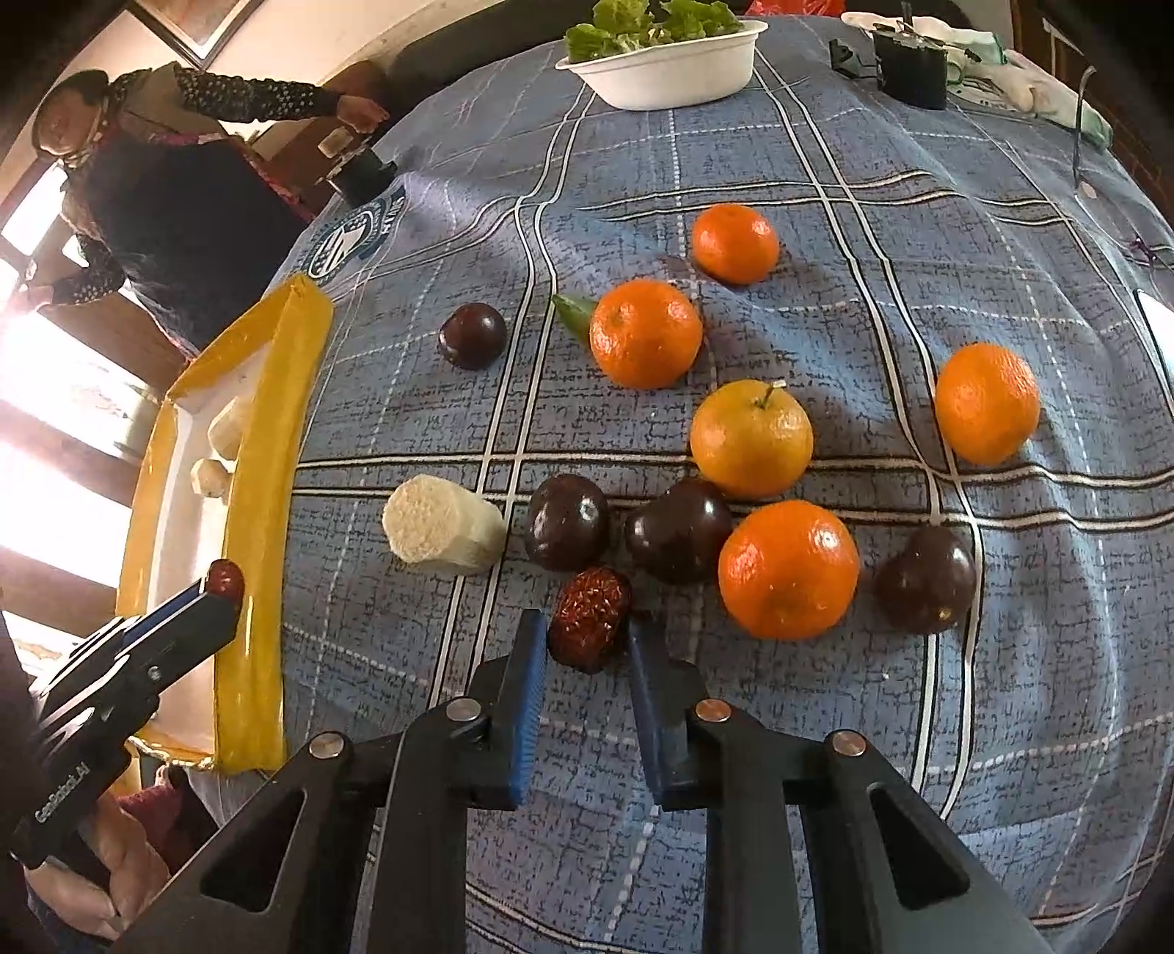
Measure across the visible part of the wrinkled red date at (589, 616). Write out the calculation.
Real size ≈ 3.0 cm
Endpoints: (574, 669), (604, 566)
Size in the image = √((604 − 574)² + (669 − 566)²) = 107 px
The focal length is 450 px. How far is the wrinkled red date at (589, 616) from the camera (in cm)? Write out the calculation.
Distance = focal length × real size / size in the image = 450 × 3.0 / 107 = 12.6 cm
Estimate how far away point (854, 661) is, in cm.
10.1
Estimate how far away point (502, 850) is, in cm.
11.4
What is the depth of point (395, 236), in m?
0.276
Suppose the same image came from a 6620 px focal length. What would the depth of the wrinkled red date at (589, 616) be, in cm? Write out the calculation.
Distance = focal length × real size / size in the image = 6620 × 3.0 / 107 = 185.6 cm
